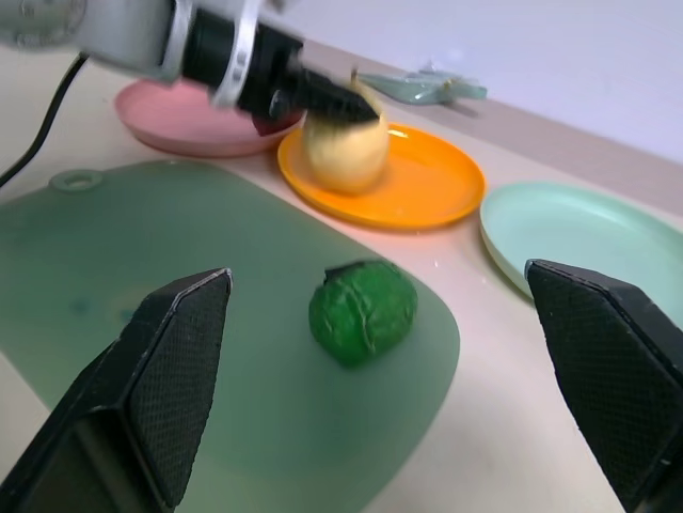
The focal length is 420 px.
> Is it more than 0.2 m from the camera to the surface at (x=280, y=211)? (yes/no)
Yes.
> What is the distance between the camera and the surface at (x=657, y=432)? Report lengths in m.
About 0.061 m.
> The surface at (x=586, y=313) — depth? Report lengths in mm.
About 78 mm.
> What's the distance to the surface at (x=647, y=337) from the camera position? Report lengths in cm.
About 6.4 cm.
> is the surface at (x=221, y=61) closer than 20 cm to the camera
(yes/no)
No.
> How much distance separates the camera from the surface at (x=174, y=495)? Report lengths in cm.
About 6.8 cm.
